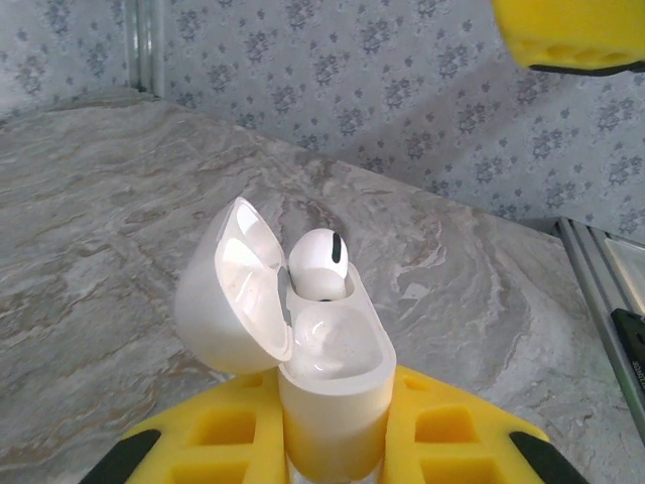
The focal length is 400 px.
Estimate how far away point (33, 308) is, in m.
0.282
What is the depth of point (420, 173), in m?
0.652
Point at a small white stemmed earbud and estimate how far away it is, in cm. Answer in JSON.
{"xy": [318, 256], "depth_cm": 9.6}
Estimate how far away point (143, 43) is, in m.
0.639
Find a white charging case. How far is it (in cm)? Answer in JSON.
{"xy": [243, 318], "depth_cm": 5.8}
